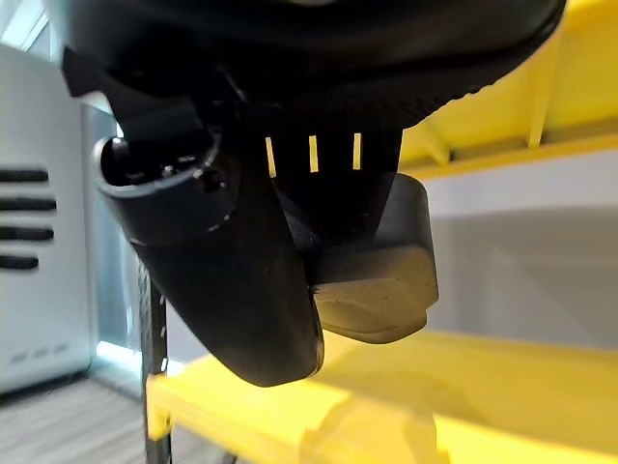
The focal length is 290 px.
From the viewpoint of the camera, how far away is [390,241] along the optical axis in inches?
3.15

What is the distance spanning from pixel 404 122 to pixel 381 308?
60 millimetres

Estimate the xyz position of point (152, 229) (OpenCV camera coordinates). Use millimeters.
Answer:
(-28, -2, 52)

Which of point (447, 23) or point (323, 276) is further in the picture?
point (323, 276)

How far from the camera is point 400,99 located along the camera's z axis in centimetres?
5.3

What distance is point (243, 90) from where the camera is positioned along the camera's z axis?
5.0 centimetres

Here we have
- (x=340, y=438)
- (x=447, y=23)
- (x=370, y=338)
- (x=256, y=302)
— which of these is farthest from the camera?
(x=340, y=438)

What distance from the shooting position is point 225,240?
0.178 ft

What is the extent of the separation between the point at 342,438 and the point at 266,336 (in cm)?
15.4

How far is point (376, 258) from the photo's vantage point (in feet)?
0.263

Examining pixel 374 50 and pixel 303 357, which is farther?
pixel 303 357

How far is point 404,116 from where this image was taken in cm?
6.4

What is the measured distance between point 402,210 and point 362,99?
42 millimetres

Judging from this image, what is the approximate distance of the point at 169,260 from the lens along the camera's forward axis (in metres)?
0.056

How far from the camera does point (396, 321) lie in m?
0.109

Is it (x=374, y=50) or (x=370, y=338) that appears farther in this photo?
(x=370, y=338)

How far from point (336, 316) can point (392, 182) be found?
0.181ft

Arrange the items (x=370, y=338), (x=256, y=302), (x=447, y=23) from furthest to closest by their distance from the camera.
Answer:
1. (x=370, y=338)
2. (x=256, y=302)
3. (x=447, y=23)

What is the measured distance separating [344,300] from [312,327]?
1.7 centimetres

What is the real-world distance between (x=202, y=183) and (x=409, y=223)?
5.8 cm

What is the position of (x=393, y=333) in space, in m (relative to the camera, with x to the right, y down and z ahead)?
(0.035, 0.038, 0.119)

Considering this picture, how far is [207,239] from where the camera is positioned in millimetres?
53

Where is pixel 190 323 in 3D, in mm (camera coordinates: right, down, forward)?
(-27, 19, 68)
